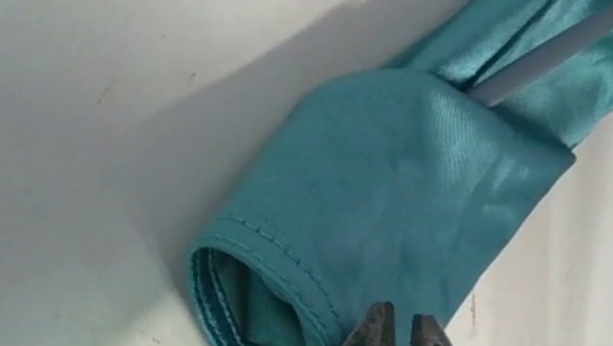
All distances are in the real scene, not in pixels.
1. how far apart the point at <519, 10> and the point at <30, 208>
5.8 inches or so.
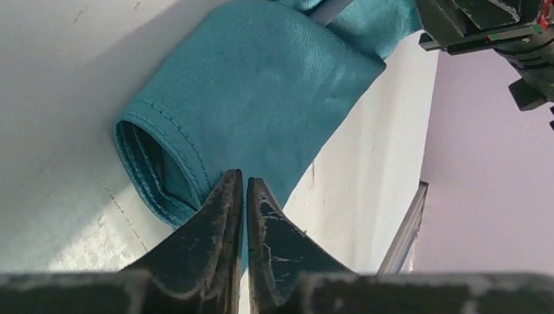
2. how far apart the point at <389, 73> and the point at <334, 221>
4.8 inches or so.
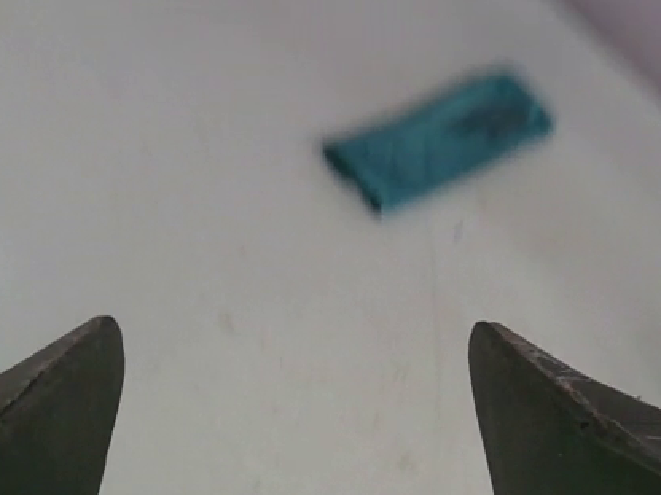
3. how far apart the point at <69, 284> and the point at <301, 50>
14.3 inches or so.
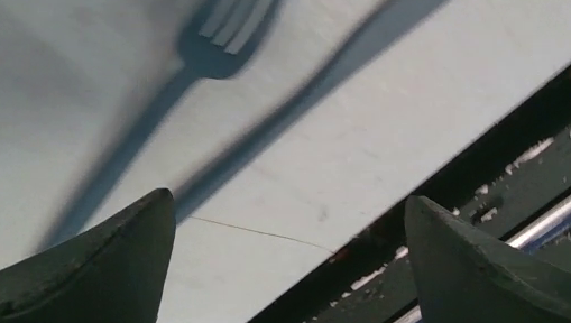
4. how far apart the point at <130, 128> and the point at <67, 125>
0.8 inches or so.
